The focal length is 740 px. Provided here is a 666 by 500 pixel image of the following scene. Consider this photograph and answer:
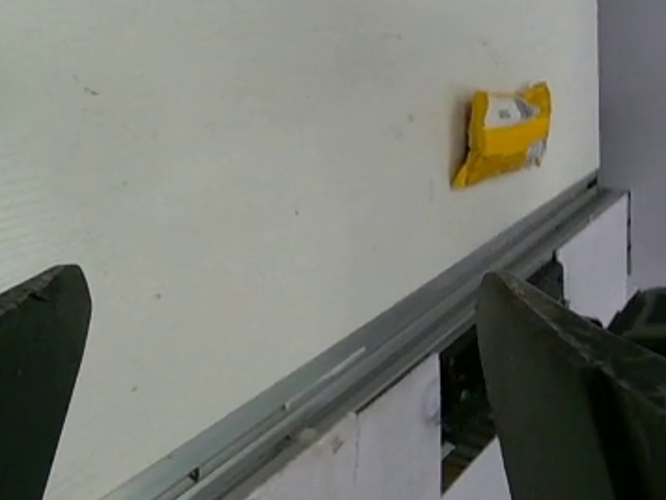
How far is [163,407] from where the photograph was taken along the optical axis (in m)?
0.308

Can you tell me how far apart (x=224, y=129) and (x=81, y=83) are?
0.073m

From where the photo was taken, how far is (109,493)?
29.2cm

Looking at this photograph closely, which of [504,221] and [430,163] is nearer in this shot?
[430,163]

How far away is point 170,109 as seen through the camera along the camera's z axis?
291 millimetres

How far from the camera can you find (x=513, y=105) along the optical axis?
0.499m

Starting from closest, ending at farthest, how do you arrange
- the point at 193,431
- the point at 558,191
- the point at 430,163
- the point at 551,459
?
the point at 551,459 → the point at 193,431 → the point at 430,163 → the point at 558,191

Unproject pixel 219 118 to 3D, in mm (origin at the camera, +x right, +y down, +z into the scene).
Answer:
(-49, -57, 312)

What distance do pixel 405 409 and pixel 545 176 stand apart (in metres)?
0.251

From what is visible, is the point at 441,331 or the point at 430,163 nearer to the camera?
the point at 430,163

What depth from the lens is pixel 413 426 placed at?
474 mm

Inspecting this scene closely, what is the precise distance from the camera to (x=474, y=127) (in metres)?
0.472

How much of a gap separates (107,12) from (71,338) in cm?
16.2

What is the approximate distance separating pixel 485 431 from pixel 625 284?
0.312 metres

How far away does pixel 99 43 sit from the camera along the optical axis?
0.853ft

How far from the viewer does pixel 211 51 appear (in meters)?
0.303

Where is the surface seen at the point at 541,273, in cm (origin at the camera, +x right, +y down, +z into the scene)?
(16.9, 1.8, 60.2)

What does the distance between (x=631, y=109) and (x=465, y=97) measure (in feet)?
1.040

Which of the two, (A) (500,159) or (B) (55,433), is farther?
(A) (500,159)

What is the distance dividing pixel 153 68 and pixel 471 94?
0.869 ft

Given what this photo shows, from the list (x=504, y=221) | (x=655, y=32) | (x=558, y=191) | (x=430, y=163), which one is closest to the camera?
(x=430, y=163)

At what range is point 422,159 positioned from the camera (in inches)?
17.67

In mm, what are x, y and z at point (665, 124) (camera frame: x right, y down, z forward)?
(319, -122, 707)
